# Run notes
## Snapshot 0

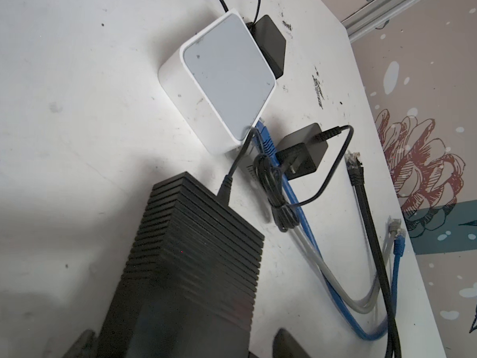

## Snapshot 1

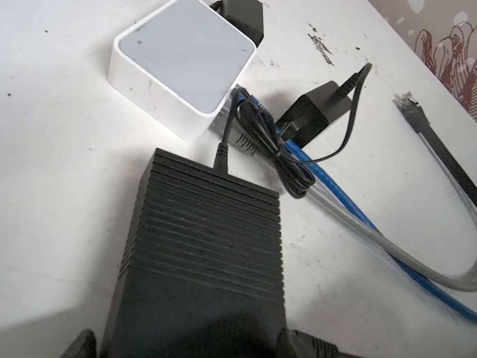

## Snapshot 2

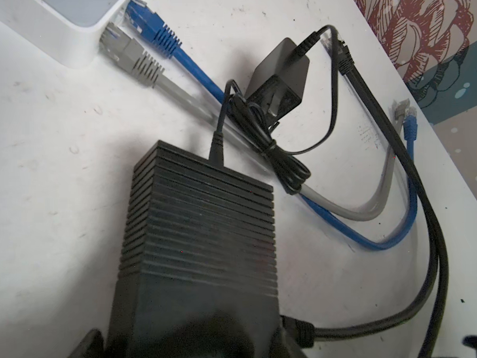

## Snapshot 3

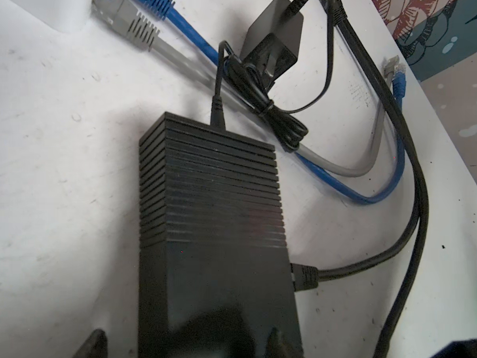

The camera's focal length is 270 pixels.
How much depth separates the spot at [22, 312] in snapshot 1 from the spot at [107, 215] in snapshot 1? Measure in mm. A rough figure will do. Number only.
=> 32
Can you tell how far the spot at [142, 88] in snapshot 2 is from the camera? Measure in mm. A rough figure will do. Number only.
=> 141
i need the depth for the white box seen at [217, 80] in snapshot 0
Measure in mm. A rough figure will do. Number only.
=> 174
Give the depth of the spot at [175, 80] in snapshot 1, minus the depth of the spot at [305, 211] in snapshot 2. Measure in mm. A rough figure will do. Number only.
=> -60
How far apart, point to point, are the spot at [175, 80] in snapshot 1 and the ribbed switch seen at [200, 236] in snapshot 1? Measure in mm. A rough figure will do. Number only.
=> 83
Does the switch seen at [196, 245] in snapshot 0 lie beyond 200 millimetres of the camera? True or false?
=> false
